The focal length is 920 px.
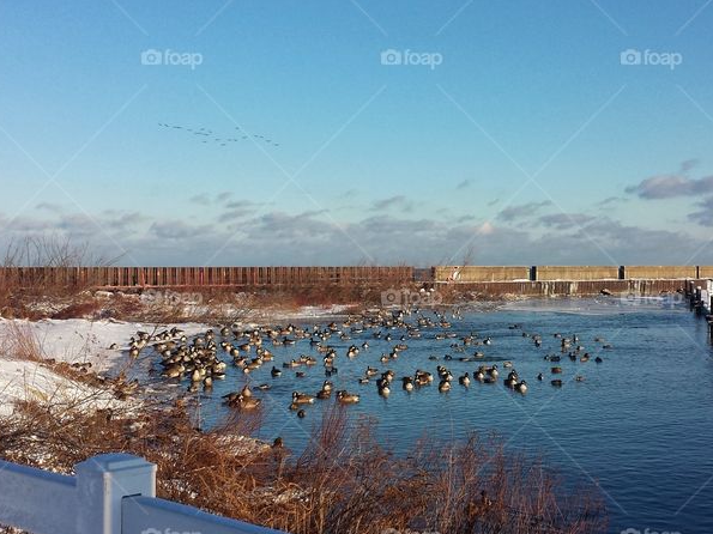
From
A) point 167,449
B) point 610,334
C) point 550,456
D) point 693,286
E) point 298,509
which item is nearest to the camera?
point 298,509

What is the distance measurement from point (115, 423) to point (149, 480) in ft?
27.2

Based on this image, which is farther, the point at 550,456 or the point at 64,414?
the point at 550,456

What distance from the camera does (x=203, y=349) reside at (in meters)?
25.6

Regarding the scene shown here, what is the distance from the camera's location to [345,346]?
29.8 metres

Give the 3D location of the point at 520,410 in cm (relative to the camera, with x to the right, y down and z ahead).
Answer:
(309, 270, 1716)

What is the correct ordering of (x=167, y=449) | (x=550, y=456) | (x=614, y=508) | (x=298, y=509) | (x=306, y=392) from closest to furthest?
1. (x=298, y=509)
2. (x=167, y=449)
3. (x=614, y=508)
4. (x=550, y=456)
5. (x=306, y=392)

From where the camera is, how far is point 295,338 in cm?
3223

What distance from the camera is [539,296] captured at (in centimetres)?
7609

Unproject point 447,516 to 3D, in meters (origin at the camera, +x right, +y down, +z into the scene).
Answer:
(0.79, 2.17, 7.93)

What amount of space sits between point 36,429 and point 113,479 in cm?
745

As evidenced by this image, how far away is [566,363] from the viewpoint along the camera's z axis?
974 inches

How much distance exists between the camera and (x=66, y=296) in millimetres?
38225

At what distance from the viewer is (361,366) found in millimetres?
23942

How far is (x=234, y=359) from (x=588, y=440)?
12.2 m

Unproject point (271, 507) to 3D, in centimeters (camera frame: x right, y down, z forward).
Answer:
(-67, 190, 728)

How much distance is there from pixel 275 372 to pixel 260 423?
28.8ft

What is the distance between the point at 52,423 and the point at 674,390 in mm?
14655

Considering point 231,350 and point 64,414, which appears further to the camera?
point 231,350

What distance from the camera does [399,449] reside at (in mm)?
12794

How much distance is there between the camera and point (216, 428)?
10459mm

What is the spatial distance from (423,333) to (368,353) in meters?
8.36

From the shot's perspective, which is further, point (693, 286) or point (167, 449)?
point (693, 286)
